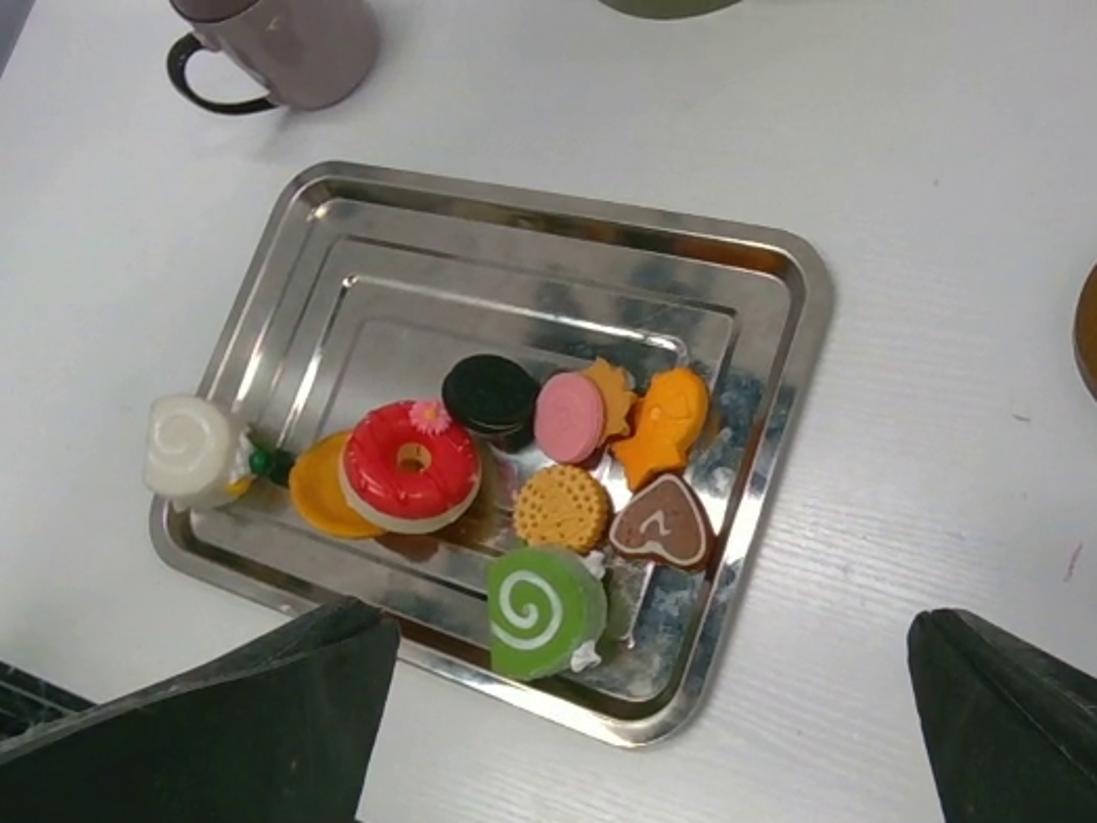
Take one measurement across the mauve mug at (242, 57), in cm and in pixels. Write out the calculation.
Physical size ≈ 11.5 cm
Endpoints: (168, 57), (373, 57)
Apparent size = 373 − 168 = 205 px
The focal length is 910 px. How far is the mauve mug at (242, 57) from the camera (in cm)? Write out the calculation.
Distance = focal length × physical size ÷ apparent size = 910 × 11.5 ÷ 205 = 51.0 cm
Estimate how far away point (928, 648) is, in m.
0.141
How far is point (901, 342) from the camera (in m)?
0.423
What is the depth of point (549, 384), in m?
0.453
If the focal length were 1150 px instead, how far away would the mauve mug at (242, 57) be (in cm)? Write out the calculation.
Distance = focal length × physical size ÷ apparent size = 1150 × 11.5 ÷ 205 = 64.5 cm
